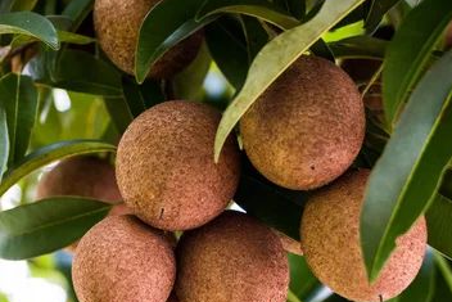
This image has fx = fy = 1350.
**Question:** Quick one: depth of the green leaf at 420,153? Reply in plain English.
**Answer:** In camera coordinates, the green leaf at 420,153 has a depth of 23.5in.

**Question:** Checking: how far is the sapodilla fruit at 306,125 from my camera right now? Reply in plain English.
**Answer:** The camera is separated from the sapodilla fruit at 306,125 by 25.3in.

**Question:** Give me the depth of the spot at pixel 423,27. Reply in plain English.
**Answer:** From the lens, the spot at pixel 423,27 is about 24.8in away.

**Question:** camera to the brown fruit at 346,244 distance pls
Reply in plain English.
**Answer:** From the viewpoint of this photo, the brown fruit at 346,244 is 25.5in away.

